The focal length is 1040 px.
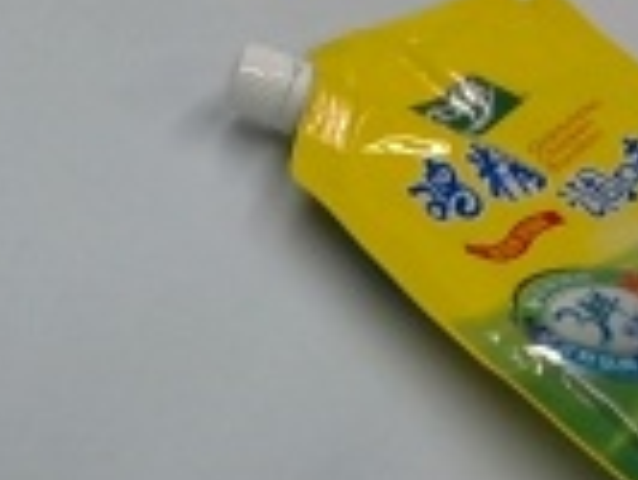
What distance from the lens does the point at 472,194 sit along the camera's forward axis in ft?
0.940

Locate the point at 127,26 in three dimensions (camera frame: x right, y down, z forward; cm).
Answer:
(-6.2, -6.9, 32.8)

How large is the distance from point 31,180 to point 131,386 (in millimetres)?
71

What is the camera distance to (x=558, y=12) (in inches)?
14.21

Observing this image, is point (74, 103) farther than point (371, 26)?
No

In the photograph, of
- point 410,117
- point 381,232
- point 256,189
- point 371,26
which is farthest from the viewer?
point 371,26

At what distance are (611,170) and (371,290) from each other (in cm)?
8.5

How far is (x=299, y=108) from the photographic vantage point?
286mm

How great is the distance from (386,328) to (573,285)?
0.047m

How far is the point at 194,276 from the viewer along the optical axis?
0.845ft

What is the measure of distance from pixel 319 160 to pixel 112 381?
0.083 meters

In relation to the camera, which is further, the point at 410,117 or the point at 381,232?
the point at 410,117

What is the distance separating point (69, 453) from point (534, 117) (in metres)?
0.173

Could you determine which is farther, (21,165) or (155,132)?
(155,132)

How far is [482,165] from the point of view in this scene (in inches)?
11.60

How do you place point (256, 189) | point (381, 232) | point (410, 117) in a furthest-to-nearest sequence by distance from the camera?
1. point (410, 117)
2. point (256, 189)
3. point (381, 232)

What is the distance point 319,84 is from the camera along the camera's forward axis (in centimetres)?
29.1

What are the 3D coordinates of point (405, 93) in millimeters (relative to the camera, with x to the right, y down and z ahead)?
(25, -44, 316)

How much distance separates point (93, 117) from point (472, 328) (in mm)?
123

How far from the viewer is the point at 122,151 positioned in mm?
285

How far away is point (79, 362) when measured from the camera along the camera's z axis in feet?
0.758

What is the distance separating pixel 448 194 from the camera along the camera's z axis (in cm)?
28.3

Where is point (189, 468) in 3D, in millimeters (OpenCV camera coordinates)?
(-27, 47, 218)
